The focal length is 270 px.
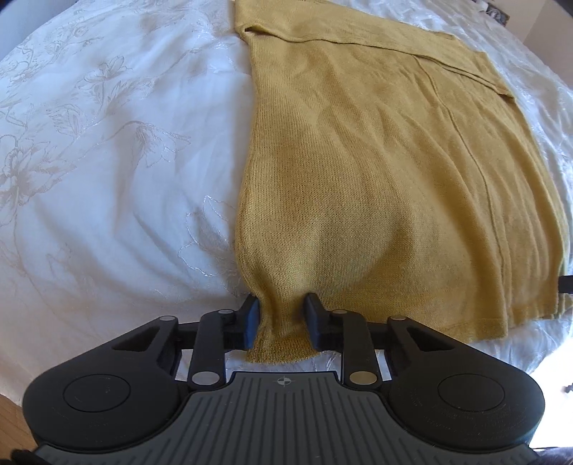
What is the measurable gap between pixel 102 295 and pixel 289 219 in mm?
122

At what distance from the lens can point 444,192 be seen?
0.563 ft

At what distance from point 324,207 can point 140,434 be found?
0.445 feet

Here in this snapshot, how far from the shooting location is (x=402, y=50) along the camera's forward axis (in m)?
0.258

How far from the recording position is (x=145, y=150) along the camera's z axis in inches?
6.11

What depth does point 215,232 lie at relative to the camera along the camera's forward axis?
141mm

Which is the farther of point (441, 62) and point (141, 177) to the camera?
point (441, 62)

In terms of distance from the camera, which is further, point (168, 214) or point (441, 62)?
point (441, 62)

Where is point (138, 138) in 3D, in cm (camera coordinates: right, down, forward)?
(-10.3, -7.1, 15.9)

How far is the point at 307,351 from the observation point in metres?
0.132

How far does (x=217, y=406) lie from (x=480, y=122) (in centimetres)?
33.5

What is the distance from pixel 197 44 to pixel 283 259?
0.839 feet

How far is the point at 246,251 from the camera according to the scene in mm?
136

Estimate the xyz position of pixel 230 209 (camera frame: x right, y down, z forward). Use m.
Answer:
(-0.030, -0.017, 0.147)

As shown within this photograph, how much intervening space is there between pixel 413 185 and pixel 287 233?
9.6 cm

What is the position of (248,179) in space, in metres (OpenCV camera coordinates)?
(-0.021, -0.035, 0.153)

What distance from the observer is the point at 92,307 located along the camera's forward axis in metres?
0.130

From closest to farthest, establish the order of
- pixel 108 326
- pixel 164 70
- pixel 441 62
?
pixel 108 326 → pixel 164 70 → pixel 441 62

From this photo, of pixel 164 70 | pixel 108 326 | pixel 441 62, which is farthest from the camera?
pixel 441 62

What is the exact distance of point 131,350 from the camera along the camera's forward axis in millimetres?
74

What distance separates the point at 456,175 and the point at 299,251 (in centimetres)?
14.6

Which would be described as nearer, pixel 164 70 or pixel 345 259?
pixel 345 259

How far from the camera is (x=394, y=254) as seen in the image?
0.146 meters
